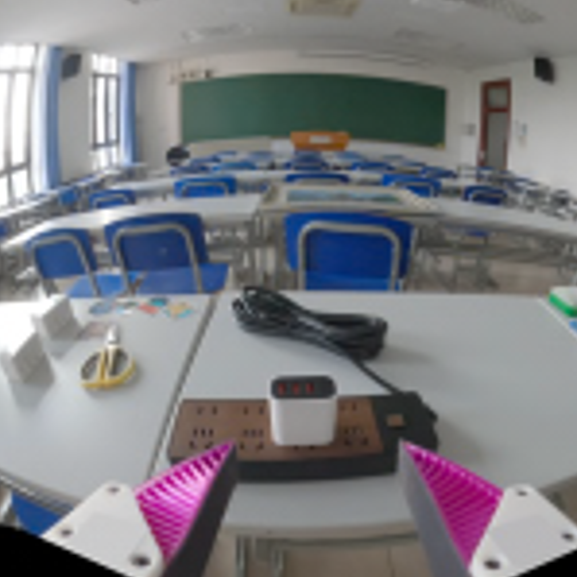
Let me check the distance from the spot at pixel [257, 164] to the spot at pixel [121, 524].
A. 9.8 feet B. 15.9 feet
A
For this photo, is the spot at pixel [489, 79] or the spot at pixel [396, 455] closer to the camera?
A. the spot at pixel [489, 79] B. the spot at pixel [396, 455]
B
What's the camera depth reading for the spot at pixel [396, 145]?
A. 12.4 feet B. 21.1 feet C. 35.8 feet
B
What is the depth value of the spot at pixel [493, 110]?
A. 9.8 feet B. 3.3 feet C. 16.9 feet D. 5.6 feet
C
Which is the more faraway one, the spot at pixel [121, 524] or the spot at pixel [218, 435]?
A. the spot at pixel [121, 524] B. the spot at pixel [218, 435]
B
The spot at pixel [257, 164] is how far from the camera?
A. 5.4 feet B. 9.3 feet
B
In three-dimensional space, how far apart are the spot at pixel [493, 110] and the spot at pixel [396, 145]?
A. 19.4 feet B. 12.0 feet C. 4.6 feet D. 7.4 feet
D
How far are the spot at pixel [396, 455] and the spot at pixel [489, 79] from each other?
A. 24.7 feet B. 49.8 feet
A
